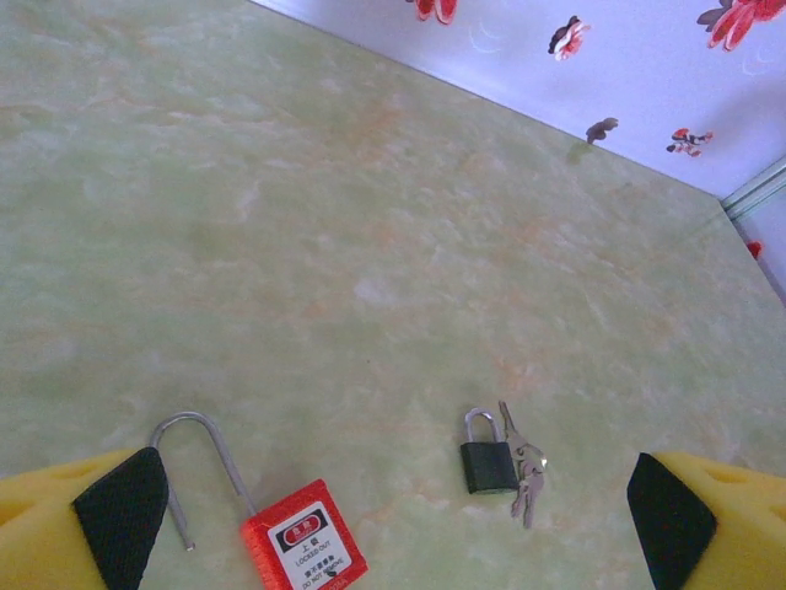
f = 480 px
Always grabbing the leftmost remaining item in view, which of the shackle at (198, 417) or the dark little padlock at (489, 472) gets picked second?
A: the dark little padlock
B: the shackle
Answer: A
After the red padlock at (301, 546) and the dark little padlock at (489, 472) trade places, the red padlock at (301, 546) ends up on which side of where it started in the image, left or right?
A: right
B: left
Answer: A
Sweeping sideways from the photo's centre, which direction gets you to the shackle before you hit the edge, right or left?
A: left
B: right
Answer: A
